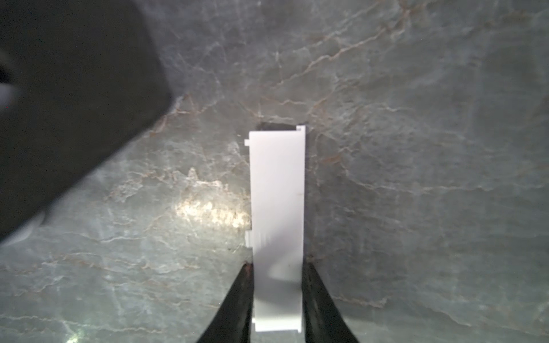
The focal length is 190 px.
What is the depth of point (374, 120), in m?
0.08
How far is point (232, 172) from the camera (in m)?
0.09
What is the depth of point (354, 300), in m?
0.10
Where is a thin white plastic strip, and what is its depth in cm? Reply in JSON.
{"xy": [273, 305], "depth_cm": 9.7}
